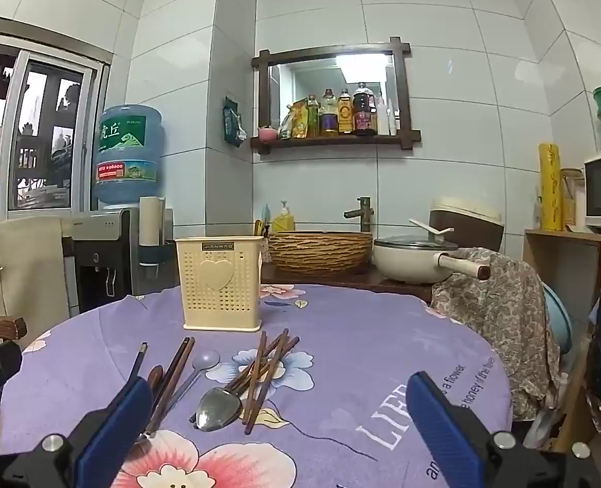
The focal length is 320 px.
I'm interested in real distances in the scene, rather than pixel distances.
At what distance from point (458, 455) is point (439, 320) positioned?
0.513 meters

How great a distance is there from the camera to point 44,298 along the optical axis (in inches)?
34.89

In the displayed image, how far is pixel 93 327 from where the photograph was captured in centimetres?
46.7

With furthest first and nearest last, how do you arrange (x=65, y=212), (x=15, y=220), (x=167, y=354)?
(x=65, y=212), (x=15, y=220), (x=167, y=354)

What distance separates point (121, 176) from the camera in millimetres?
988

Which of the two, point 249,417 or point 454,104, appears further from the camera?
point 454,104

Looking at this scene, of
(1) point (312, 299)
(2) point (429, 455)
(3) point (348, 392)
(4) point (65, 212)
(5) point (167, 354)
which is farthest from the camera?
(4) point (65, 212)

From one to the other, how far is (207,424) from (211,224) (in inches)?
40.13

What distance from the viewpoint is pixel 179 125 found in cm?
116.3

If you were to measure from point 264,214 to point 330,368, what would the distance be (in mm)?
1162

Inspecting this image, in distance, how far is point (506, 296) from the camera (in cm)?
79.5

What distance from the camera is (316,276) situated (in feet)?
3.396

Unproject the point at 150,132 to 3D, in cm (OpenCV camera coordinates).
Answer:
(-55.9, -44.4, 105.8)

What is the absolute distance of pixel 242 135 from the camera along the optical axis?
1257 mm

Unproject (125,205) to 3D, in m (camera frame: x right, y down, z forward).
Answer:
(-0.636, -0.161, 1.030)

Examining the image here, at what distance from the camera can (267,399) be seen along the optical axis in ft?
0.945

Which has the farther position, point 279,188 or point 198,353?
point 279,188

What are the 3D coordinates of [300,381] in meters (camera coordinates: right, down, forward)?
(0.001, 0.152, 0.327)

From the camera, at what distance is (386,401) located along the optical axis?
0.886 ft

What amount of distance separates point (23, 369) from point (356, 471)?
43.2 cm

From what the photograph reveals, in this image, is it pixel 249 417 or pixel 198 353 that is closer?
pixel 249 417

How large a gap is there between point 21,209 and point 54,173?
0.235 metres

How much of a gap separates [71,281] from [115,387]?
3.322 ft
